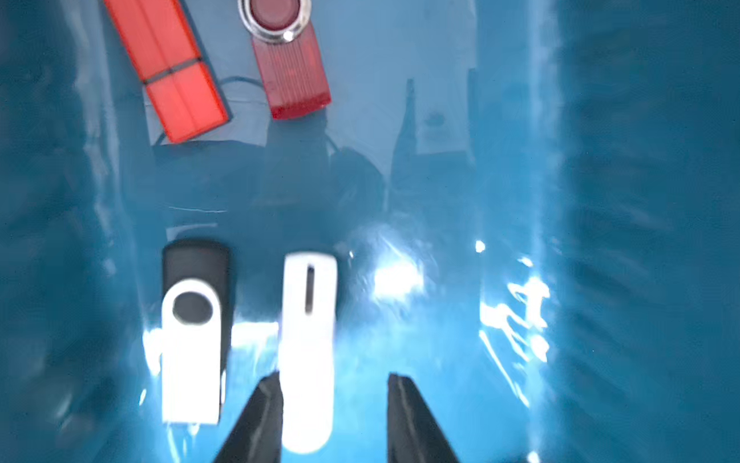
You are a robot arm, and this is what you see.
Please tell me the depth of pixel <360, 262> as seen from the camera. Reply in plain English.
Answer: The camera's distance to pixel <360, 262> comes out to 12.0 cm.
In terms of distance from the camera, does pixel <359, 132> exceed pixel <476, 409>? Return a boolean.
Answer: False
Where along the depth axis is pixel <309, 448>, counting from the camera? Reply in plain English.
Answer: In this image, the depth of pixel <309, 448> is roughly 12.3 cm.
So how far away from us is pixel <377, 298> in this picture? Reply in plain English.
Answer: The camera's distance to pixel <377, 298> comes out to 12.4 cm.
